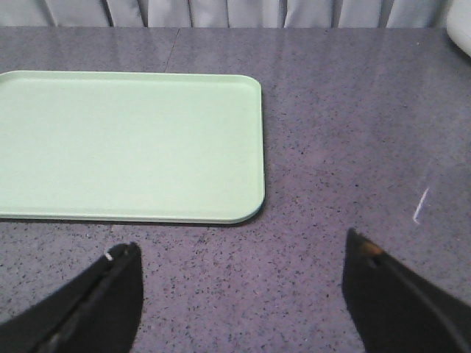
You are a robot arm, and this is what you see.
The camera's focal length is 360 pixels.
| L/R offset to the tray at pixel (100, 146) (centimeters) | left: 15.5 |
| tool tip to the tray at pixel (100, 146) along axis (centimeters) | 29.5 |
